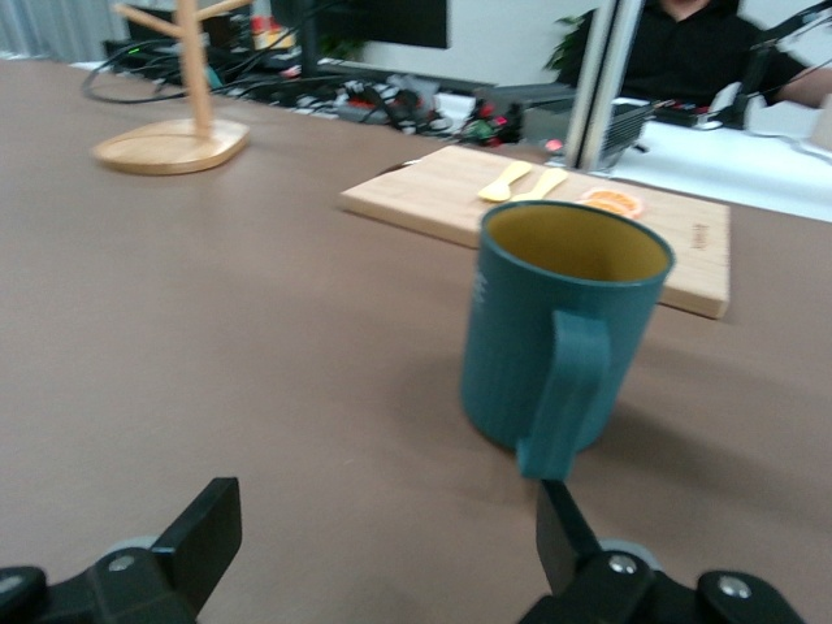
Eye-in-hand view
In the wrist camera image, pointing straight at the dark teal cup near [521, 351] requires the gripper to move up.
The forward offset of the dark teal cup near [521, 351] from the gripper's fingertips along the gripper's pointing direction is 4.8 cm.
Compared with the jaws, the dark teal cup near [521, 351] is off to the right.
